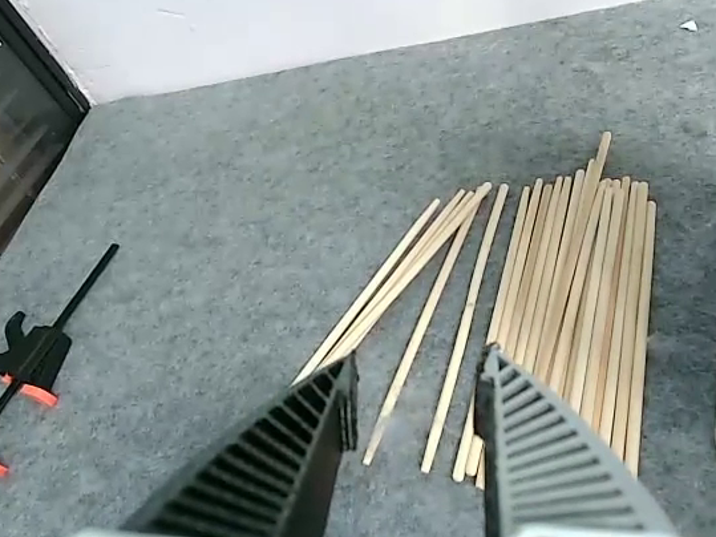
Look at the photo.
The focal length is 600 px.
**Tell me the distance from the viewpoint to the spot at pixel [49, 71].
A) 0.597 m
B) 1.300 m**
A) 0.597 m

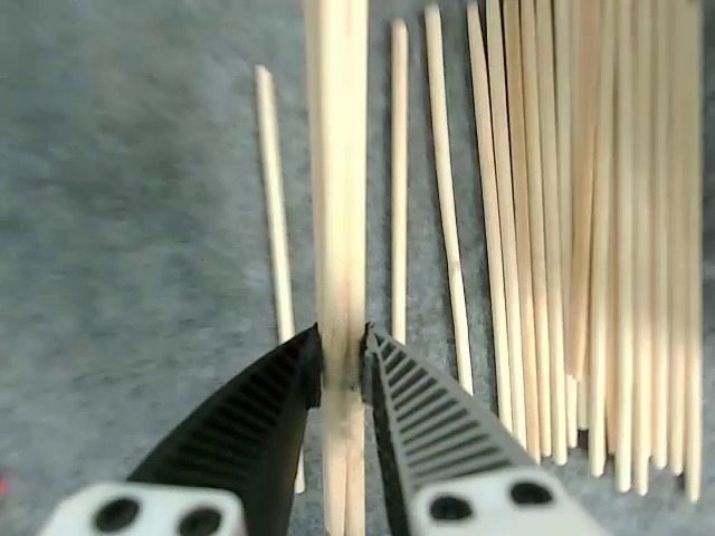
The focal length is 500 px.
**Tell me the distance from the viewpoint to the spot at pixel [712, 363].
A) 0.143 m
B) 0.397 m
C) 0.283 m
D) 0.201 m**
D) 0.201 m

